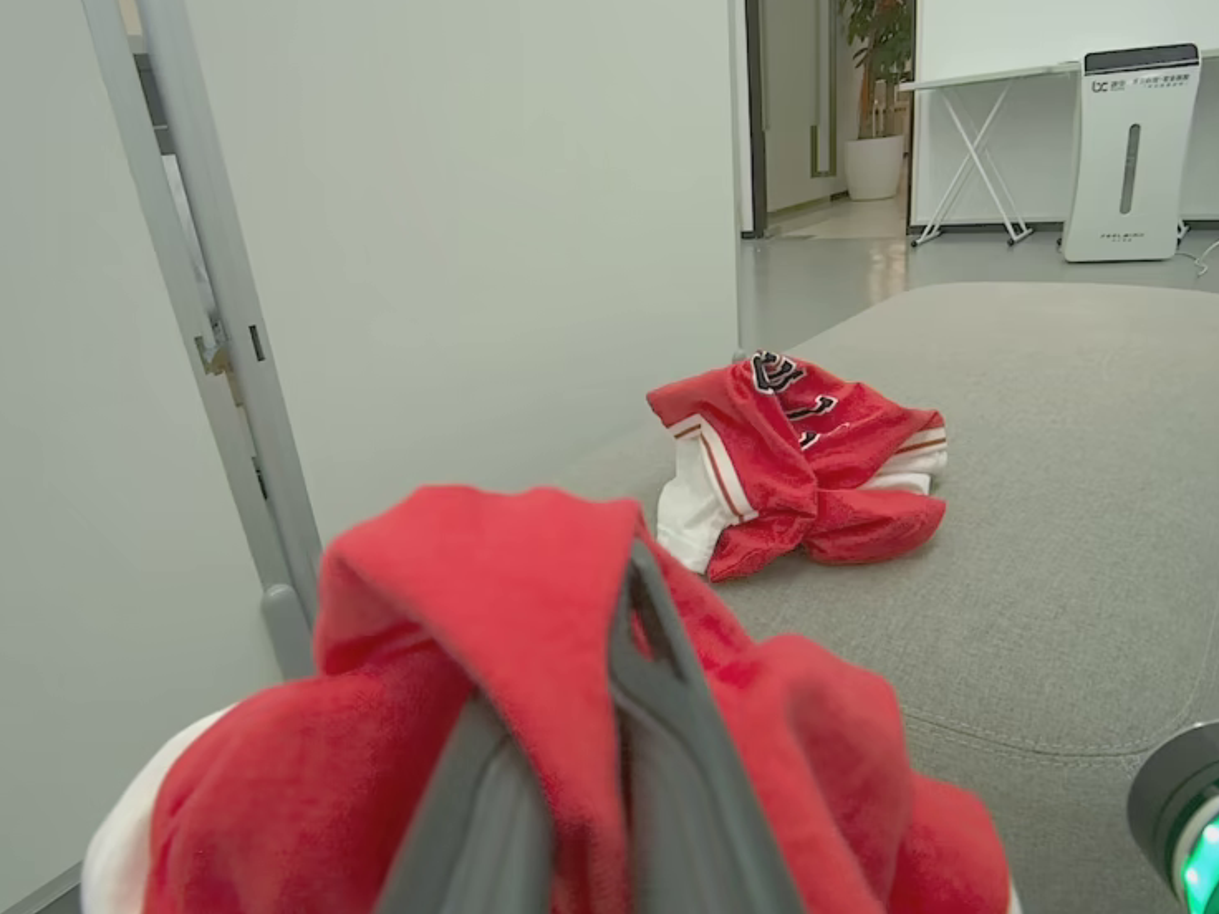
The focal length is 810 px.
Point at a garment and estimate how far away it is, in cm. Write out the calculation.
Location: (810, 462)
Opposite edges: (676, 474), (944, 441)
Apparent size = √((944 − 676)² + (474 − 441)²) = 270 px
Actual size ≈ 18.5 cm
Depth = focal length × actual size / apparent size = 810 × 18.5 / 270 = 55.5 cm
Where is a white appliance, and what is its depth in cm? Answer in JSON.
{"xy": [1135, 85], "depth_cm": 247.2}
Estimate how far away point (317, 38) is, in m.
0.758
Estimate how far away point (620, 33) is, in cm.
107.3
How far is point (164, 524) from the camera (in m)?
0.740
